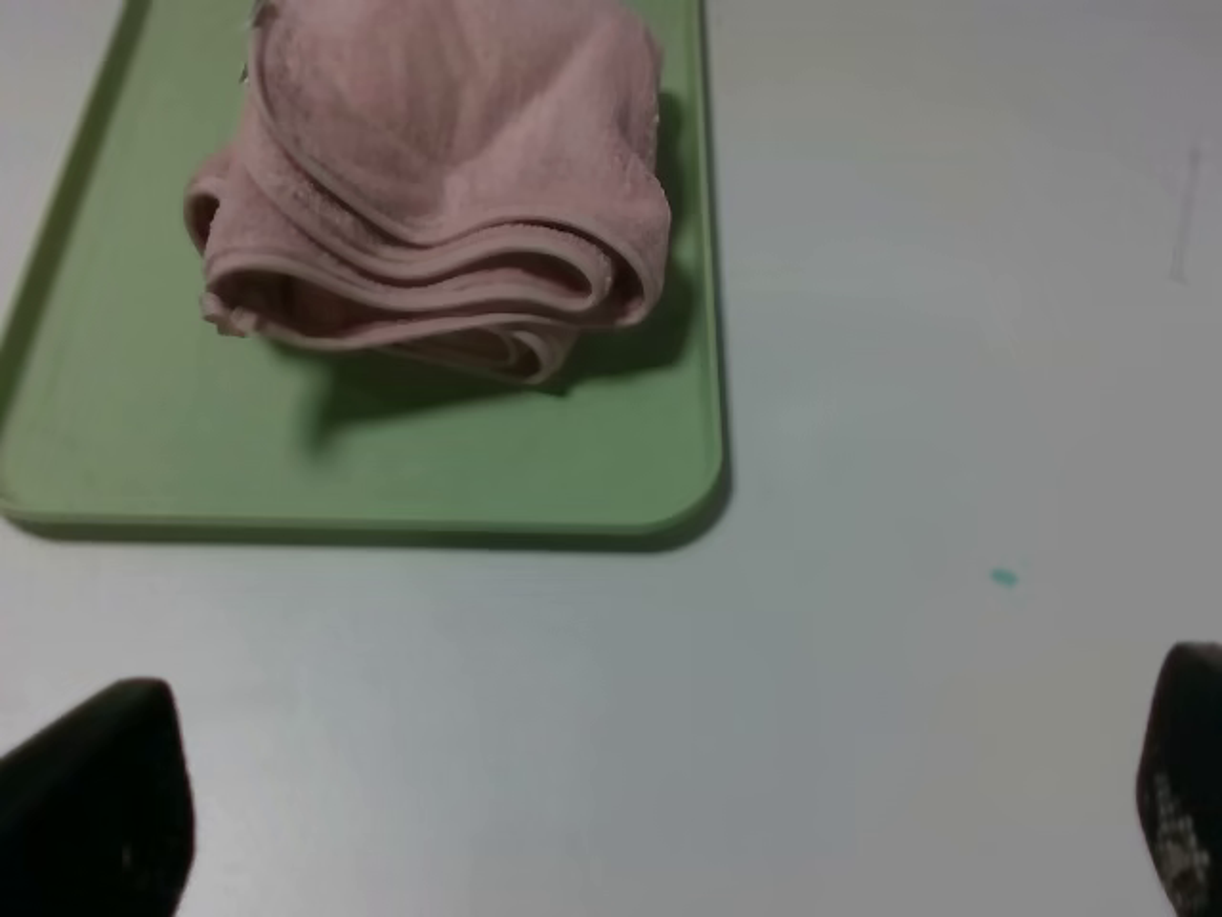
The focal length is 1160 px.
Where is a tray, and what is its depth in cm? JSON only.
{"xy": [149, 428], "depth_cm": 40.7}
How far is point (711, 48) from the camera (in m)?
0.517
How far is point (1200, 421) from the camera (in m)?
0.409
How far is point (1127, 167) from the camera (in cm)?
47.7
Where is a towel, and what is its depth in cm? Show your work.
Location: (434, 190)
Edges: (188, 191), (663, 191)
Span in the image = 663 - 188 = 475 px
Physical span ~ 15.9 cm
Depth = focal length * physical span / span in the image = 1160 * 15.9 / 475 = 38.8 cm
